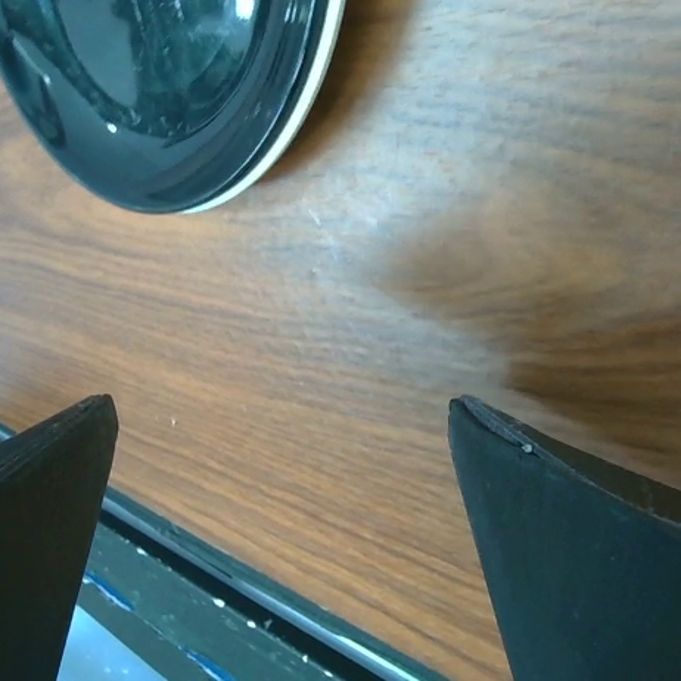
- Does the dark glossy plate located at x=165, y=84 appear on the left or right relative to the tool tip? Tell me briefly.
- Left, that's it.
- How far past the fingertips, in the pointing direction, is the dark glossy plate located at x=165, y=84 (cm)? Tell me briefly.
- The dark glossy plate located at x=165, y=84 is 8.3 cm ahead.
